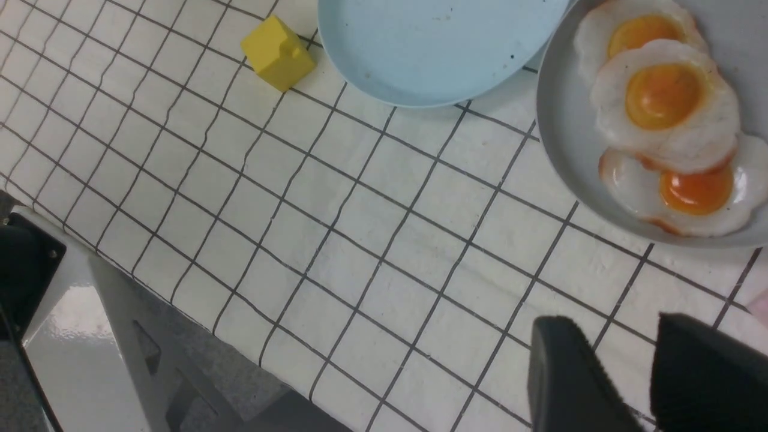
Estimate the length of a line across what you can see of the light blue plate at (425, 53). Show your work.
True size ≈ 15.1 cm
Edges: (327, 53), (534, 53)
Apparent size = 534 − 327 = 207 px
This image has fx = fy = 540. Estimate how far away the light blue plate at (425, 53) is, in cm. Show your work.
Distance from the camera = focal length × true size ÷ apparent size = 540 × 15.1 ÷ 207 = 39.4 cm
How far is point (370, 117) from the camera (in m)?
0.403
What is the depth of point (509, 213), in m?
0.352
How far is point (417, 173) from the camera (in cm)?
38.1
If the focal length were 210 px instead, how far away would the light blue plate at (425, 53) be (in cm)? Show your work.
Distance from the camera = focal length × true size ÷ apparent size = 210 × 15.1 ÷ 207 = 15.3 cm
